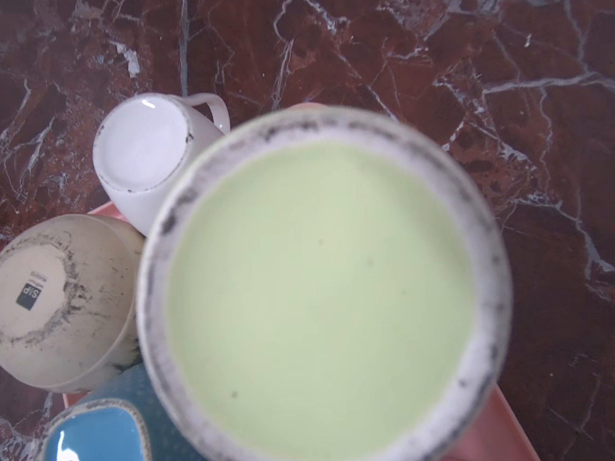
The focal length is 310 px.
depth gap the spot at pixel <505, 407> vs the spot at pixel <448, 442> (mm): 140
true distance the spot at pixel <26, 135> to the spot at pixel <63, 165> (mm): 58
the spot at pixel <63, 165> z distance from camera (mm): 282
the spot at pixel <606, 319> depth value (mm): 211
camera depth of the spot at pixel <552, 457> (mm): 191
